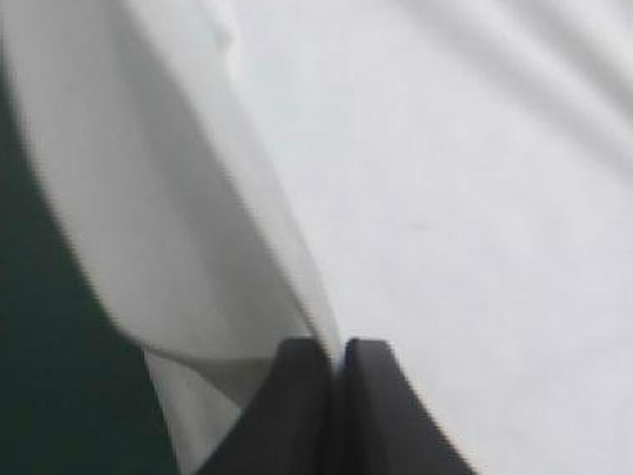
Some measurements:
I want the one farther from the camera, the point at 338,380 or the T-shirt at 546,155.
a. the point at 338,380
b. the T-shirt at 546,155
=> b.
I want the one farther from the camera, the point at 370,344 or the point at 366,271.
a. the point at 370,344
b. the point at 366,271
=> b.
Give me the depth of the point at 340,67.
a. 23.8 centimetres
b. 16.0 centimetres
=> a.
